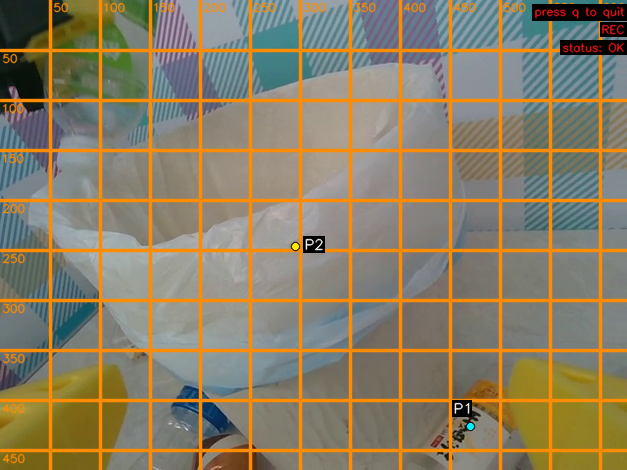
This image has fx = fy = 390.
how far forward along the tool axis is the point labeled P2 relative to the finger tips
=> 7.3 cm
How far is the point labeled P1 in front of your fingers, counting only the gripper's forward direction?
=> 13.2 cm
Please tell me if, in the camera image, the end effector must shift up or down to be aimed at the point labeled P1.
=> down
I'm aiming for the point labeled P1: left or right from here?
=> right
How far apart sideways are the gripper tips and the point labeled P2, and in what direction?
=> left: 0.7 cm
